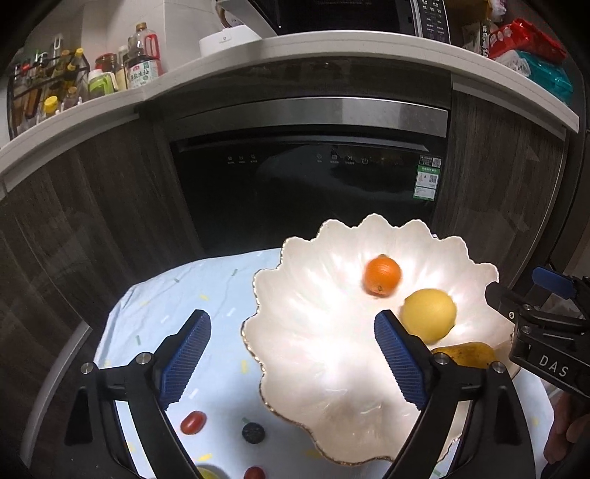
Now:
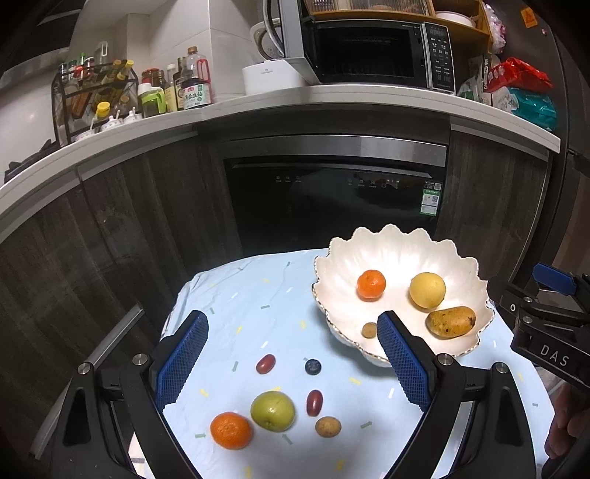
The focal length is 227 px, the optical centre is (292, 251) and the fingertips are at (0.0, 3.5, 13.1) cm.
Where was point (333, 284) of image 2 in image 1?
[286, 308]
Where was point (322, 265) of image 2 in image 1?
[268, 281]
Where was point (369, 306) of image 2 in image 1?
[340, 338]
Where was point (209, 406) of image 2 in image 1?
[139, 459]
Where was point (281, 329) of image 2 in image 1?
[216, 372]
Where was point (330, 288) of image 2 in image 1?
[280, 315]
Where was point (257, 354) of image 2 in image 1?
[184, 408]
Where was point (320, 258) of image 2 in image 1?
[265, 272]
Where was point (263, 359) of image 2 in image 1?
[189, 416]
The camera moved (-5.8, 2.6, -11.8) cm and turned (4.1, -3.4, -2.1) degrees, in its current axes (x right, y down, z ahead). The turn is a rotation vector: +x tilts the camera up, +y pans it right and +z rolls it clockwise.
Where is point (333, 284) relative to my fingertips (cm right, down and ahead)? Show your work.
In image 1: (286, 308)
Lens distortion: small
With the camera's turn undone = (286, 308) rotated by (-4.1, 3.4, 2.1) degrees = (297, 326)
Parallax in y = 326 - 284 = 42 px
Pixels from centre = 326 - 251 = 75 px
Depth = (focal length · move down - pixels from centre · move ahead) / parallax = (227 · 2.6 - 75 · (-11.8)) / 42 = (590.2 - (-885)) / 42 = 1475.2 / 42 = 35.1 cm
Right of the camera ≈ 6.5 cm
Down from the camera ≈ 5.3 cm
From the fingertips = (right, down, depth) - fingertips = (6.5, 5.3, 35.1) - (0.0, 3.5, 13.1) = (6.5, 1.8, 22.0) cm
Between the fingers? no
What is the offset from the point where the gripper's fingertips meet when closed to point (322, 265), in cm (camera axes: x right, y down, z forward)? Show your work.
In image 1: (268, 281)
Lens distortion: small
With the camera's turn undone = (268, 281) rotated by (-4.1, 3.4, 2.1) degrees = (280, 297)
Parallax in x = 280 - 322 = -42 px
Pixels from centre = 280 - 292 = -12 px
Depth = (focal length · move right - pixels from centre · move ahead) / parallax = (227 · (-5.8) - (-12) · (-11.8)) / (-42) = (-1316.6 - 141.6) / (-42) = -1458.2 / (-42) = 34.7 cm
Right of the camera = (x - centre x) · depth / focal length = (322 - 292) · 34.7 / 227 = 4.6 cm
Down from the camera = (y - centre y) · depth / focal length = (265 - 251) · 34.7 / 227 = 2.1 cm
From the fingertips = (right, down, depth) - fingertips = (4.6, 2.1, 34.7) - (0.0, 3.5, 13.1) = (4.6, -1.4, 21.6) cm
Between the fingers? no
